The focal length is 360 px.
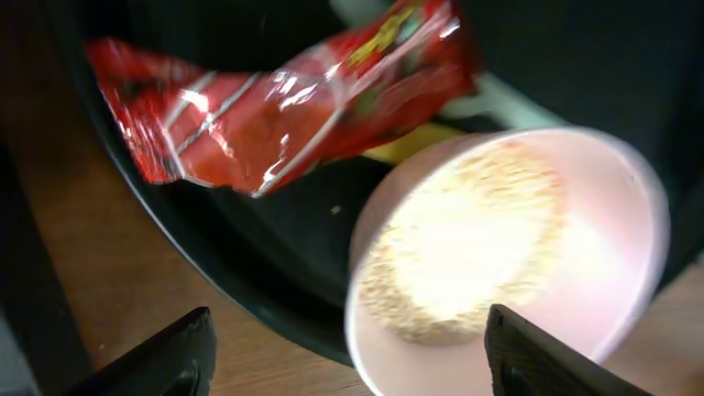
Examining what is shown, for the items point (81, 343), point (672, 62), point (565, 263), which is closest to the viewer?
point (81, 343)

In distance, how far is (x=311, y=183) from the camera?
0.152 metres

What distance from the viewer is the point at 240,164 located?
11.1 cm

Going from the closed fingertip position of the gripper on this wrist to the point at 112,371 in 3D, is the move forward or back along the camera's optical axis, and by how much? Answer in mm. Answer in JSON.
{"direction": "back", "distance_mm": 34}

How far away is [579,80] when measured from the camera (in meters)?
0.184

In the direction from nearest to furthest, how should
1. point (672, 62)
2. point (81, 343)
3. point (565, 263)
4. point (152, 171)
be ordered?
1. point (152, 171)
2. point (81, 343)
3. point (565, 263)
4. point (672, 62)

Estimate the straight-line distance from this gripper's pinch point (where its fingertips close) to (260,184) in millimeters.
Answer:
53

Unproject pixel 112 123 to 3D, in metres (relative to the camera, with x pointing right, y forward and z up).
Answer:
(-0.075, 0.108, 0.023)

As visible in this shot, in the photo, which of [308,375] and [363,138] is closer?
[363,138]

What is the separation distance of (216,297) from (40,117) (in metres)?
0.091

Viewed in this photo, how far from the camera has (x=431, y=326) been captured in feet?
0.540

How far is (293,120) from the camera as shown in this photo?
4.35 inches

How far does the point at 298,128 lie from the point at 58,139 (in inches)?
3.35

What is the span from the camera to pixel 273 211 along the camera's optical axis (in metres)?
0.149

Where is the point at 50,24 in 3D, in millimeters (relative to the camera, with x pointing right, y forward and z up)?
(-99, 114, 56)

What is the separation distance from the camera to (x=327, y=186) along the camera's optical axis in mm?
154

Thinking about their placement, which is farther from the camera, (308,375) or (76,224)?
(308,375)

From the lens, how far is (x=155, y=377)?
0.068 meters

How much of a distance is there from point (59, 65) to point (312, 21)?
0.088 metres

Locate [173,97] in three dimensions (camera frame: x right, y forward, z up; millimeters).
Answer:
(-52, 101, 29)

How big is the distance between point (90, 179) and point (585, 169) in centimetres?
18.4

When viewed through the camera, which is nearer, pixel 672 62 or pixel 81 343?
pixel 81 343

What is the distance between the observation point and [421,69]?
12.6cm

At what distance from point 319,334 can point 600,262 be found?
12.5 centimetres

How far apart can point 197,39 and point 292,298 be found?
0.109 m

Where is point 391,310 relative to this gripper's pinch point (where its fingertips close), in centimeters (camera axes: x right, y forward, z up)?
(1.6, 6.1, -1.5)

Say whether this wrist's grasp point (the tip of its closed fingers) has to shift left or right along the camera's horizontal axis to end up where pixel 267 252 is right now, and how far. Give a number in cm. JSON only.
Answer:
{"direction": "left", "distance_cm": 3.6}
